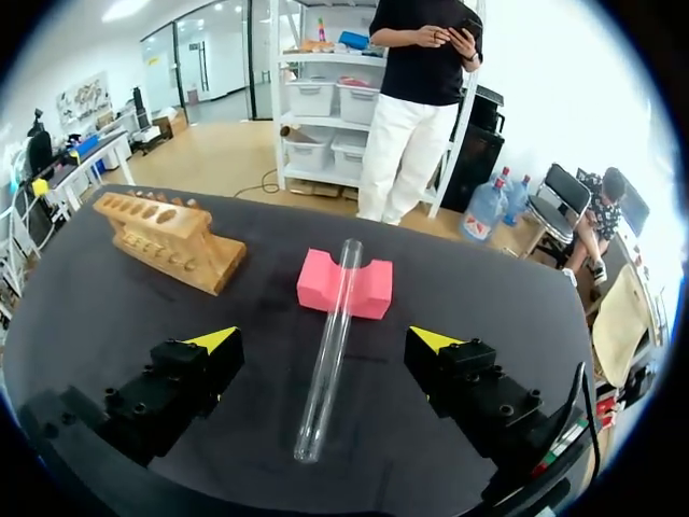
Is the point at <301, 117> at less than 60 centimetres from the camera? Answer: No
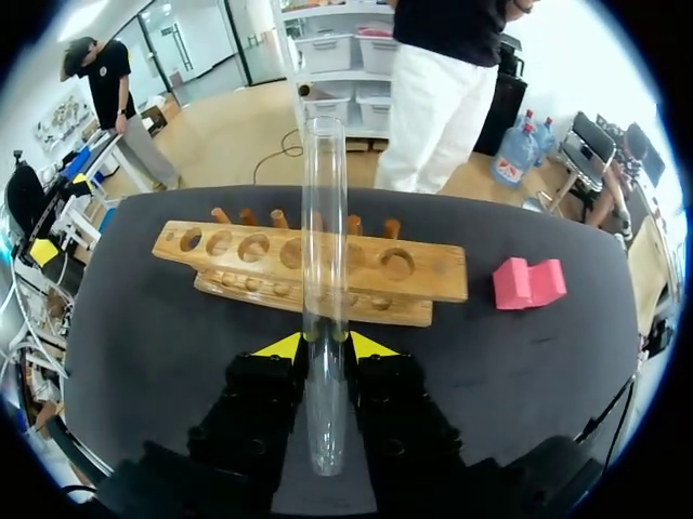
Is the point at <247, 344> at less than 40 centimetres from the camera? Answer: Yes
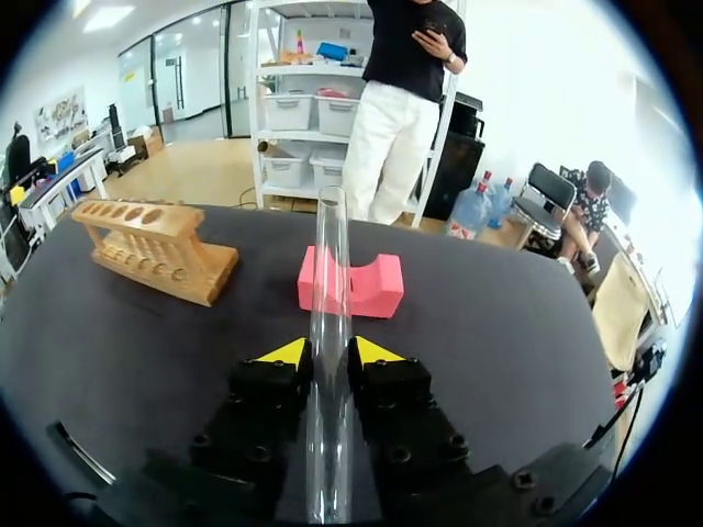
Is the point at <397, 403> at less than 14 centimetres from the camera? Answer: Yes
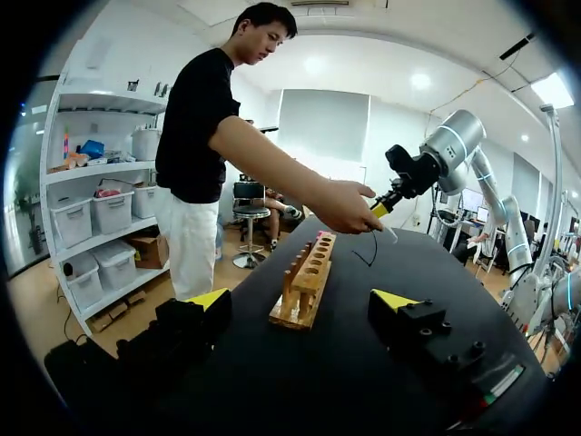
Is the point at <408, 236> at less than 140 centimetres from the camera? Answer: Yes
